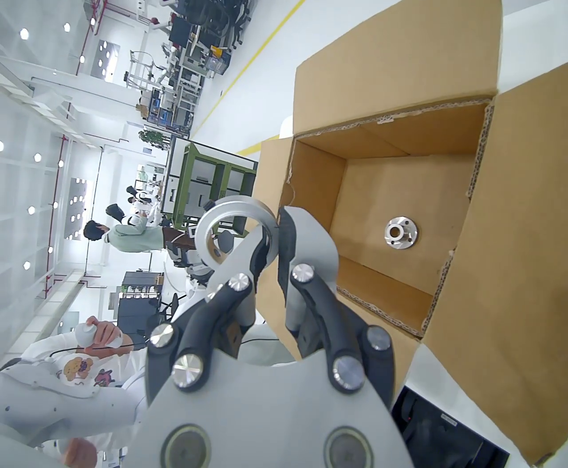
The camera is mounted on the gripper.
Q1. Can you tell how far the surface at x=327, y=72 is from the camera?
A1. 318 millimetres.

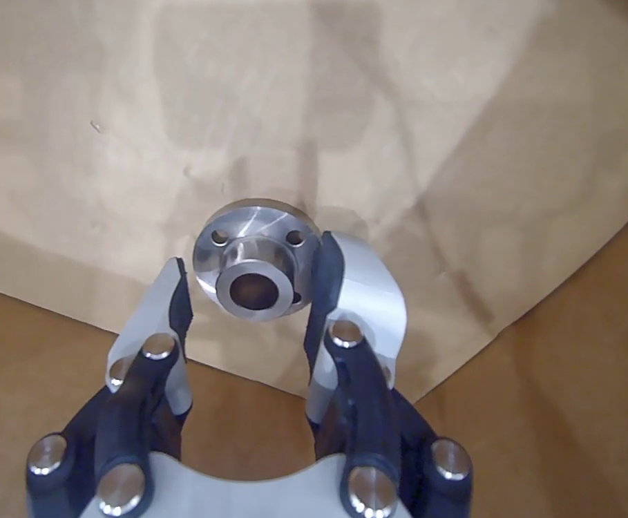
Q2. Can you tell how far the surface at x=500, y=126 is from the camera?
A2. 117 millimetres.

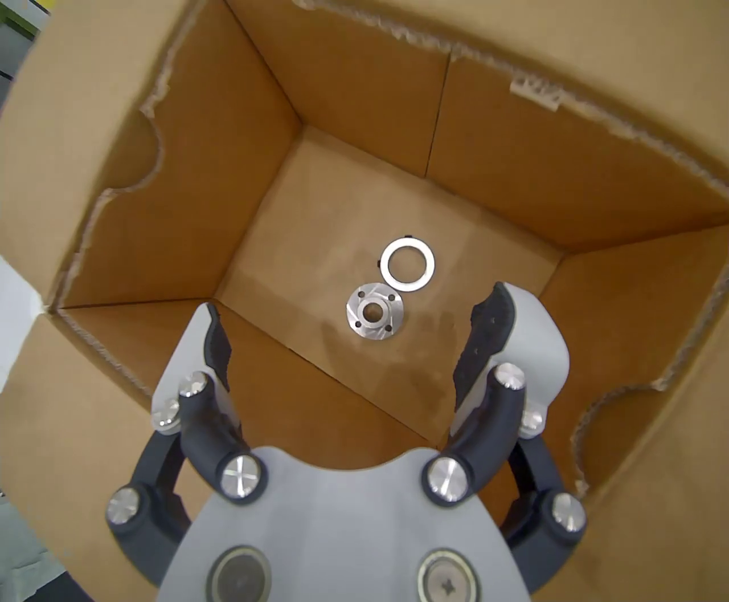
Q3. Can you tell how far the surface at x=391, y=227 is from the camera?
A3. 271 millimetres.

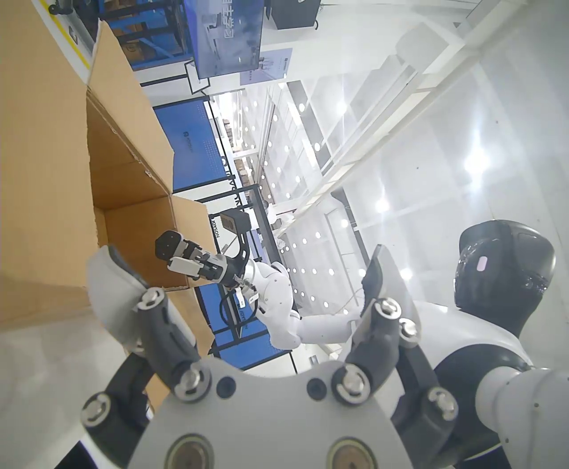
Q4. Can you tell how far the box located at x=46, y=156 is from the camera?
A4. 131 millimetres.

